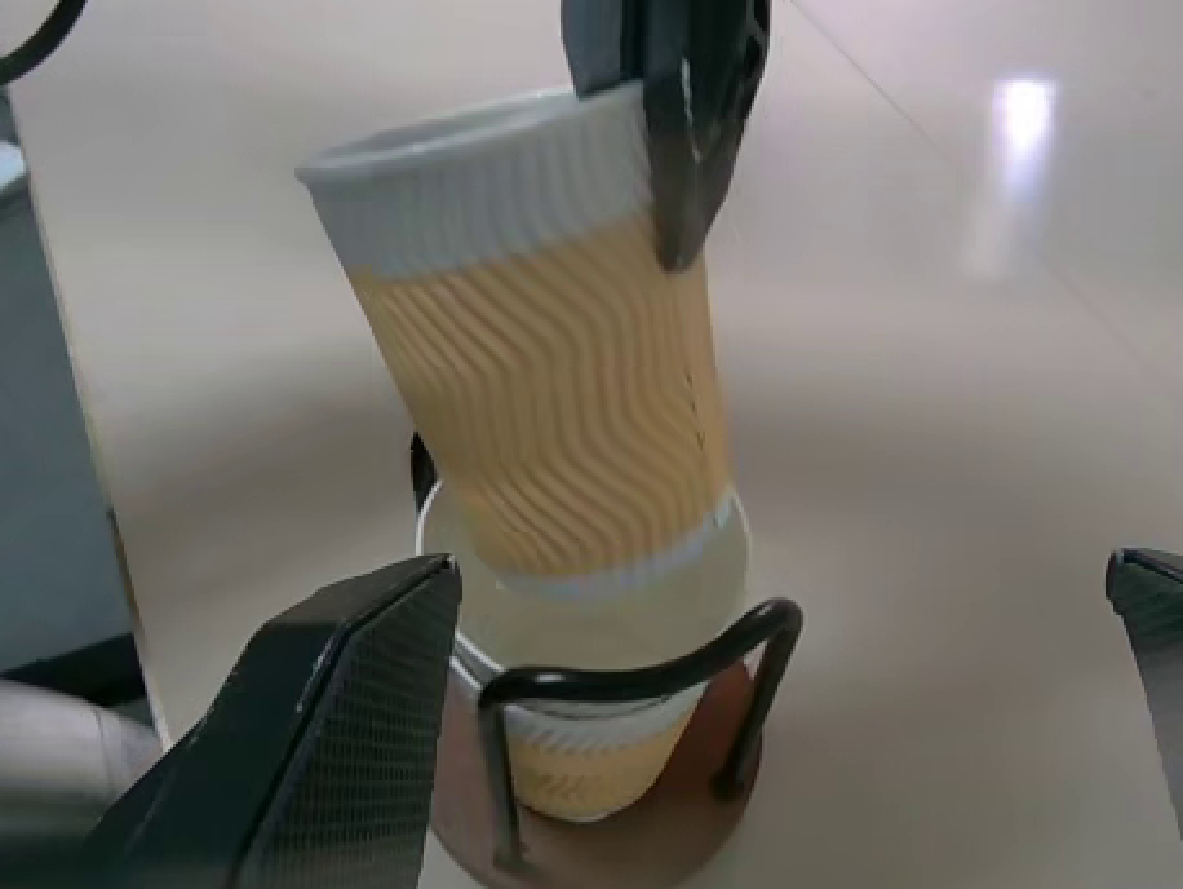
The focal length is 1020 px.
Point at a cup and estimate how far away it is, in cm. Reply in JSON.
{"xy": [492, 231], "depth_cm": 15.3}
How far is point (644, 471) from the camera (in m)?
0.190
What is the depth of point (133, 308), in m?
0.381
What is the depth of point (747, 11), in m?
0.165
